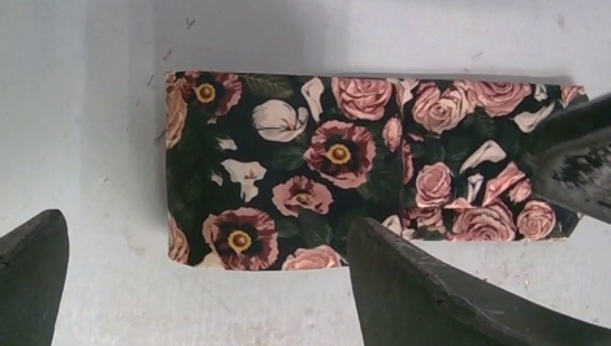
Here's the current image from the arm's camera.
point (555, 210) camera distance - 0.298 meters
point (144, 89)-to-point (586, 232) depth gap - 0.123 meters
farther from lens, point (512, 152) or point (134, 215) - Point (512, 152)
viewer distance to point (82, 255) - 0.196 meters
